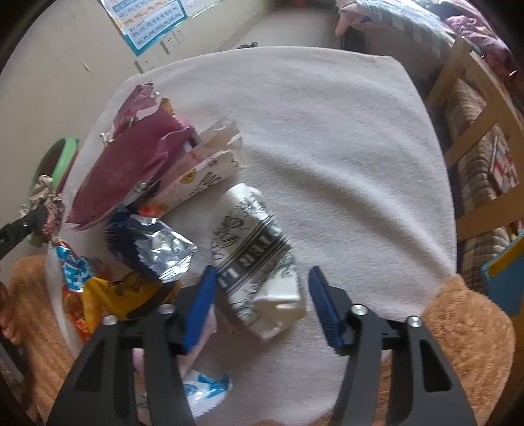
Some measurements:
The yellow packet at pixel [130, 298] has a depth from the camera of 102mm.
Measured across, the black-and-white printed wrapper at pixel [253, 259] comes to 47mm.
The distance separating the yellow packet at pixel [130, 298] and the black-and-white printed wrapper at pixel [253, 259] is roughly 86mm.
